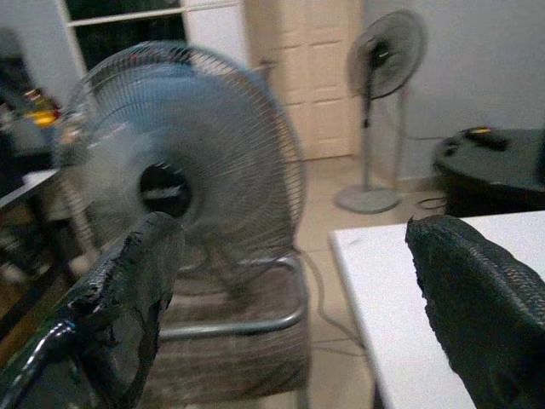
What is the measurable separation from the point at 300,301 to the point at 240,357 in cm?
13.8

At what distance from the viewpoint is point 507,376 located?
0.211 feet

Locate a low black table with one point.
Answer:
(489, 166)

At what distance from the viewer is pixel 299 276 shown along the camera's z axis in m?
0.669

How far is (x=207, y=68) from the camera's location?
505 millimetres

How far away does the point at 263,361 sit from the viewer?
1.881 feet

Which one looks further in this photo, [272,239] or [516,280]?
[272,239]

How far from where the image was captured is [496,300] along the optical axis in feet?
0.213

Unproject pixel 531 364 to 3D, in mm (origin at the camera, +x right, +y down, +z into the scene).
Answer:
(46, 29, 61)

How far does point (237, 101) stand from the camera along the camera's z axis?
20.27 inches

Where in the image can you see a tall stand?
(383, 95)

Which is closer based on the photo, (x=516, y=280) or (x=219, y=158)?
(x=516, y=280)

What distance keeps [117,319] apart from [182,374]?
60.2 centimetres

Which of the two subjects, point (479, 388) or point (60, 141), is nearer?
point (479, 388)

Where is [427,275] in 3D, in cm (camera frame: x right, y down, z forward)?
(3.9, 1.9, 8.8)

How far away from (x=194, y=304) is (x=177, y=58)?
16.72 inches

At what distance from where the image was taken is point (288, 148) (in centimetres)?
54.1

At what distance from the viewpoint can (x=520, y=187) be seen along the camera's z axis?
94.0 cm
